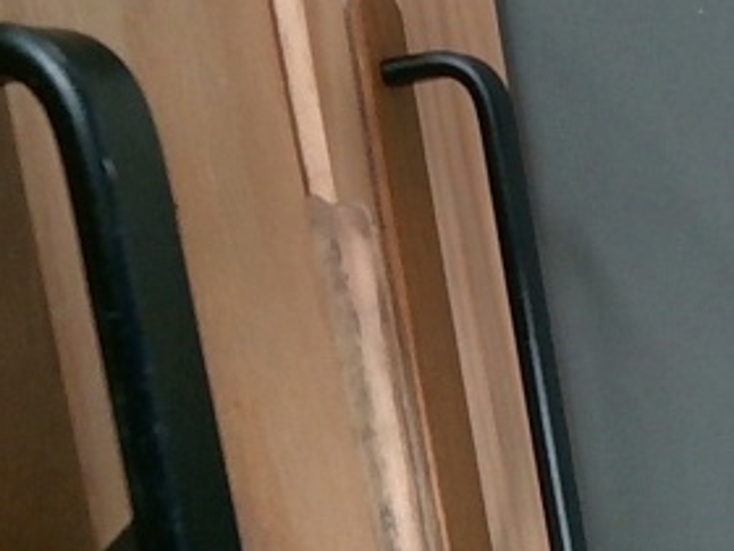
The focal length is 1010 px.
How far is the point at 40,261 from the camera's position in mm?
165

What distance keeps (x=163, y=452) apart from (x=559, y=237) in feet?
0.93

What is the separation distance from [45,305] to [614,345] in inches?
10.76

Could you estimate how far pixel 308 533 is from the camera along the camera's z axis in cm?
23.0

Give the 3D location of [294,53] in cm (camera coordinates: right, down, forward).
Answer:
(-1.7, -5.4, 24.7)

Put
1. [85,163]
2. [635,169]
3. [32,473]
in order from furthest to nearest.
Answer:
[635,169], [32,473], [85,163]

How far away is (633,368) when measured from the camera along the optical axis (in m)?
0.39

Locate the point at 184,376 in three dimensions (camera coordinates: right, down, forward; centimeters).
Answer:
(-2.3, 1.3, 14.0)

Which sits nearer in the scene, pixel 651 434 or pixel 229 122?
pixel 229 122

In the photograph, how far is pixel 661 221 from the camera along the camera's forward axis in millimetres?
377

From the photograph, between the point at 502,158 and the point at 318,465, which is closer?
the point at 318,465

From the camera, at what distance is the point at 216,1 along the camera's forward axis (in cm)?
22.5

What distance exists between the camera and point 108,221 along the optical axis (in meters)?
0.13

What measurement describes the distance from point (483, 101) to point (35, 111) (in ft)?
0.43

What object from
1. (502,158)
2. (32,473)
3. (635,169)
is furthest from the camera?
(635,169)

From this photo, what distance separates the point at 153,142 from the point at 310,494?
114 mm

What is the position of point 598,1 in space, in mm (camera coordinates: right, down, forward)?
(88, -105, 373)

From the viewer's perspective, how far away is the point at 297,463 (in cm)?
22.9

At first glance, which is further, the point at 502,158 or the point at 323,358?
the point at 502,158

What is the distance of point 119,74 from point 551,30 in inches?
10.74

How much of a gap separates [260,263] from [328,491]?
5.5 centimetres

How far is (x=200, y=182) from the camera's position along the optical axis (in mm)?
212

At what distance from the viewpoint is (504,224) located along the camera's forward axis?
0.27 metres
